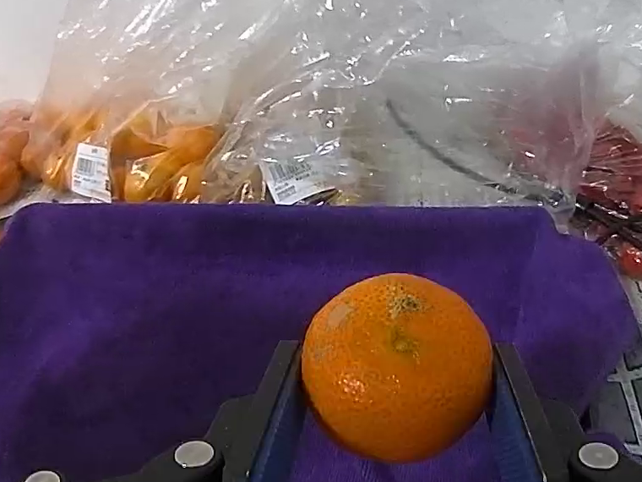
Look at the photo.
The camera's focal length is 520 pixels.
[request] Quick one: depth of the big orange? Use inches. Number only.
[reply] 3.7
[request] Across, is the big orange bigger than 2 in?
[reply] no
